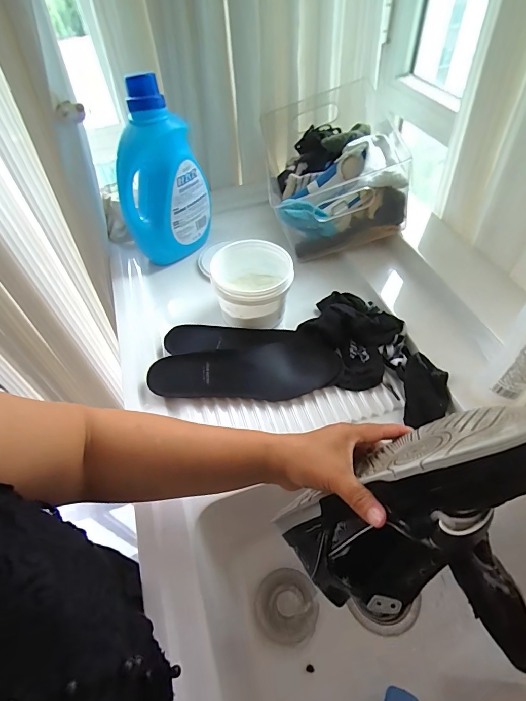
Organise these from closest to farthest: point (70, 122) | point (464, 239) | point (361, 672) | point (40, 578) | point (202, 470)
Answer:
point (40, 578) → point (202, 470) → point (361, 672) → point (70, 122) → point (464, 239)

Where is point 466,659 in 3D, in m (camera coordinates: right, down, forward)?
(0.254, 0.386, 0.471)

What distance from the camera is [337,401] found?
548 millimetres

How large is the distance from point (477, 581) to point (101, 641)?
0.287m

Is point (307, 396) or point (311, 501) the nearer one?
point (311, 501)

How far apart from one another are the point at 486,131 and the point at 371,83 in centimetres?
35.6

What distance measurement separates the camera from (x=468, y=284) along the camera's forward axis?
2.257 ft

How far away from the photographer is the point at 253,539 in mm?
577

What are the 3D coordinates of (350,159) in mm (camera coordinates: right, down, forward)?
(154, -336, 662)

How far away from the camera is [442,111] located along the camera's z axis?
99.6 cm

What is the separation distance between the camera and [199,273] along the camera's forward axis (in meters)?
0.737

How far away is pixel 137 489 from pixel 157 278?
470 millimetres

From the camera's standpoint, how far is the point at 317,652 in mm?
507

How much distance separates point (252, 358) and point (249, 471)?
0.649 ft

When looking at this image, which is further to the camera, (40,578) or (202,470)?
(202,470)

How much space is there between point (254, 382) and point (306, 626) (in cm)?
33.7

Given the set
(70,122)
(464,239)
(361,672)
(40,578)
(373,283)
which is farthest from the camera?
(373,283)

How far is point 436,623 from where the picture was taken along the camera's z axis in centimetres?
51.2

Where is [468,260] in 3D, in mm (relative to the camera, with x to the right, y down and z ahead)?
(372, -163, 681)

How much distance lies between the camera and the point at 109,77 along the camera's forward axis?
0.696 m

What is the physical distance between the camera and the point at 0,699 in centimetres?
17.8

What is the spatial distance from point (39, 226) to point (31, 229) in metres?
0.023

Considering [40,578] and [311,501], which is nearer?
[40,578]
